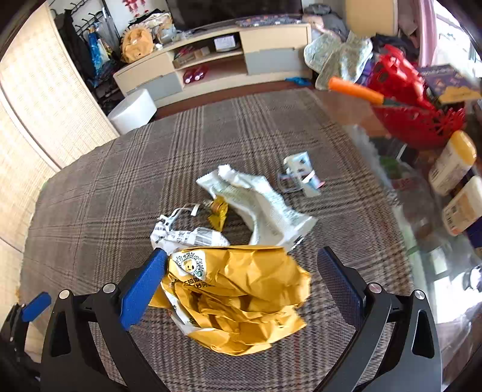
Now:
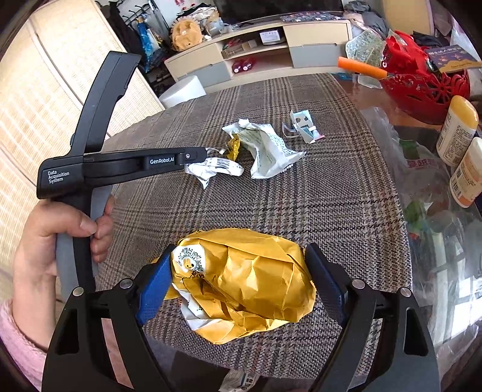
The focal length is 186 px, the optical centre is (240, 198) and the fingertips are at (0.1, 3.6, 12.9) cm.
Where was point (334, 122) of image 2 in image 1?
[330, 161]
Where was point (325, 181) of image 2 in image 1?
[336, 246]
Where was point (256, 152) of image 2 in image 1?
[253, 222]
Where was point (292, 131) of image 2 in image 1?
[284, 178]
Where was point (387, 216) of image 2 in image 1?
[398, 272]
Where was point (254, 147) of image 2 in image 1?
[249, 213]
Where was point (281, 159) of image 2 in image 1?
[289, 232]
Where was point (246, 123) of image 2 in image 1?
[230, 173]
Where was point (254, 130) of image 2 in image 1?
[245, 189]
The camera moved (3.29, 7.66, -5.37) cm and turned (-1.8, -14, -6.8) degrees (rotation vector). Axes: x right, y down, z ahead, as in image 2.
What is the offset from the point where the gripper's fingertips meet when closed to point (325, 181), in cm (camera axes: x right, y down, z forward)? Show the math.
Match in image 1: (336, 246)
Lens distortion: too large to triangulate
Depth by eye ≈ 19.3 cm
Right of the camera ≈ 9.6 cm
Down from the camera ≈ -1.8 cm
From the fingertips = (right, down, depth) - fingertips = (9.6, -1.8, 19.3) - (0.1, 3.6, 12.9) = (9.5, -5.4, 6.4) cm
Between the fingers? no
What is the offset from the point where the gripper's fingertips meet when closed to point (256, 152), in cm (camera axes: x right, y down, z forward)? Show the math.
Match in image 1: (253, 222)
Lens distortion: small
Without the rotation = (253, 222) rotated by (1.8, 14, 6.8) degrees = (297, 221)
Disparity in y = 221 - 152 = 69 px
Pixels from centre = 221 - 198 = 23 px
Depth = (focal length * move down - pixels from centre * move ahead) / disparity = (186 * 7.66 - 23 * (-5.37)) / 69 = (1424.76 - (-123.51)) / 69 = 1548.27 / 69 = 22.4 cm
Right of the camera = (x - centre x) * depth / focal length = (256 - 240) * 22.4 / 186 = 1.9 cm
Down from the camera = (y - centre y) * depth / focal length = (152 - 198) * 22.4 / 186 = -5.5 cm
From the fingertips = (right, down, depth) - fingertips = (1.9, -5.5, 22.4) - (0.1, 3.6, 12.9) = (1.8, -9.1, 9.5) cm
Between the fingers? no
